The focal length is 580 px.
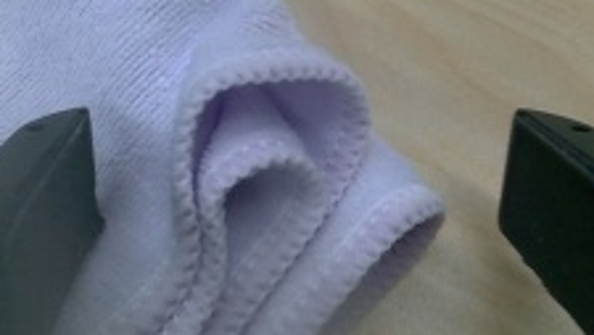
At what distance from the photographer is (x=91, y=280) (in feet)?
0.297

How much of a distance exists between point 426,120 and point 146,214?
2.62 inches

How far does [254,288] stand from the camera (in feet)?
0.294

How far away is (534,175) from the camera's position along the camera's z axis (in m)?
0.089

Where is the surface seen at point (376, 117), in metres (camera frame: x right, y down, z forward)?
(0.018, -0.011, 0.131)

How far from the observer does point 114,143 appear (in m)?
0.103

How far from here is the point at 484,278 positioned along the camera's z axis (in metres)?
0.117

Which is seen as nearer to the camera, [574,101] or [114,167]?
[114,167]

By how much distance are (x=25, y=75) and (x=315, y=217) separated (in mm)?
77

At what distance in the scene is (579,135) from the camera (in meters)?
0.086

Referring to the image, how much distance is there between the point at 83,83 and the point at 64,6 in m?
0.020

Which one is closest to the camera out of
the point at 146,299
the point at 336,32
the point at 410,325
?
the point at 146,299

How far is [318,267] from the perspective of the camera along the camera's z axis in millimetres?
89

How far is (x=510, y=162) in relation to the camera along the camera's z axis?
95 millimetres

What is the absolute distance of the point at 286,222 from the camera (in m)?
0.090

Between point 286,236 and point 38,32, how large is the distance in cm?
7.6

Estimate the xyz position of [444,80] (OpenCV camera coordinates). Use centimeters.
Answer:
(3.3, -2.0, 13.3)

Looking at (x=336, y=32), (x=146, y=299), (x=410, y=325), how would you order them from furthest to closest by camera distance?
(x=336, y=32)
(x=410, y=325)
(x=146, y=299)

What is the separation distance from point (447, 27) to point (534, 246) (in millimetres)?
65

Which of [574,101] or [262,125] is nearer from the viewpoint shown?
[262,125]

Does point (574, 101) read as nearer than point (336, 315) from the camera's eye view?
No

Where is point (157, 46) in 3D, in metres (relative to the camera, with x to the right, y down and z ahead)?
(-0.026, -0.023, 0.105)

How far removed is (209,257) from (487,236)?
6.0 cm
